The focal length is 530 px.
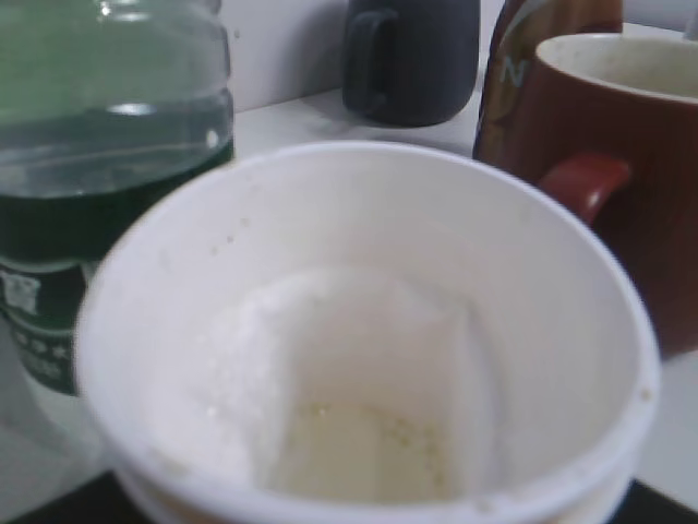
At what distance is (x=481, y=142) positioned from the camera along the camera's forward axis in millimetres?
271

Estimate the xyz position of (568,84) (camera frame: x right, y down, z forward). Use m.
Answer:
(0.060, -0.044, 0.149)

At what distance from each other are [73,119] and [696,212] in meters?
0.144

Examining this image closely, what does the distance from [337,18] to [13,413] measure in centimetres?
33.2

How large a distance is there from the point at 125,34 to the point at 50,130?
21 mm

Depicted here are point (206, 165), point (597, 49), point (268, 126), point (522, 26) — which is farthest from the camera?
point (268, 126)

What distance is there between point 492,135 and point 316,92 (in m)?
0.184

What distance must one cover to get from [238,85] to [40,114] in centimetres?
27.6

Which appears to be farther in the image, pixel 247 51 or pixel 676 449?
pixel 247 51

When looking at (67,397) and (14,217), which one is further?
(67,397)

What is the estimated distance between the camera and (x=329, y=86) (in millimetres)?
411

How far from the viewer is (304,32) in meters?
0.377

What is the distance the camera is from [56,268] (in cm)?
10.3

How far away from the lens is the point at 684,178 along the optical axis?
0.442 feet

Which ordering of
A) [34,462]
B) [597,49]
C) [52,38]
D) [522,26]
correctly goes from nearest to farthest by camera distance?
[52,38], [34,462], [597,49], [522,26]

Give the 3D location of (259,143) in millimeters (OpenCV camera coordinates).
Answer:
(-53, -60, 318)

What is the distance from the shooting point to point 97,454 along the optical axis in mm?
136

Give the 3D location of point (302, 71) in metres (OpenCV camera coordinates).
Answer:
(-0.034, -0.124, 0.388)

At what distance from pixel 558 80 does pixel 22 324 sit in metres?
0.147

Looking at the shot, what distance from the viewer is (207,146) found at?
10.9 cm

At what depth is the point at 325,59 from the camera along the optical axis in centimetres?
39.8

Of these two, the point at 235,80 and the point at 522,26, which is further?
the point at 235,80

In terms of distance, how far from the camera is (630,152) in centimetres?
13.8
